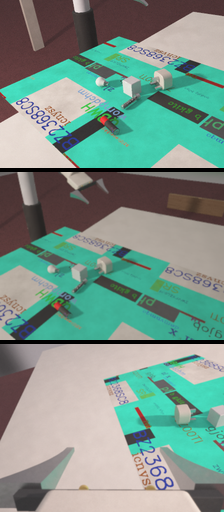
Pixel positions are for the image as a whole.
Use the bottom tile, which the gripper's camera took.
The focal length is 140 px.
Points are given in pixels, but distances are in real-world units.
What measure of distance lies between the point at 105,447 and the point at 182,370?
0.445m

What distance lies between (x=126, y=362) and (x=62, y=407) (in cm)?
42.8

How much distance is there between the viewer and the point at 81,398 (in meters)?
0.545

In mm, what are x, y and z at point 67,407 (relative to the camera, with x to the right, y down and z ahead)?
(-162, -74, 514)

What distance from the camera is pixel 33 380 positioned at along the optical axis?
2.713 feet

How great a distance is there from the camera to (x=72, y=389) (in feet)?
2.045

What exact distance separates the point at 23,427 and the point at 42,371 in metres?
0.611

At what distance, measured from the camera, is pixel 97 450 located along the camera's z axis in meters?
0.332

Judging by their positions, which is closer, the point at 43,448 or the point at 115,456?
the point at 115,456

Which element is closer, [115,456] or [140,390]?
[115,456]

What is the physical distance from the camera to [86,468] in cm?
30.0

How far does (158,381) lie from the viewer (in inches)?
20.48

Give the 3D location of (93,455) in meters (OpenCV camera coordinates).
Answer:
(-0.041, 0.064, 0.321)

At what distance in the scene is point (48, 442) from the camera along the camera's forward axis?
38.7 centimetres

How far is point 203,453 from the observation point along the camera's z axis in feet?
0.886

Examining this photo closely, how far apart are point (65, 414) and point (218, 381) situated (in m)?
0.502

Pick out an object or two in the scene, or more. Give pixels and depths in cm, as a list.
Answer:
- block (219,416): 28.7 cm
- plug (183,414): 31.2 cm

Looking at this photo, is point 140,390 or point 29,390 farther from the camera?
point 29,390
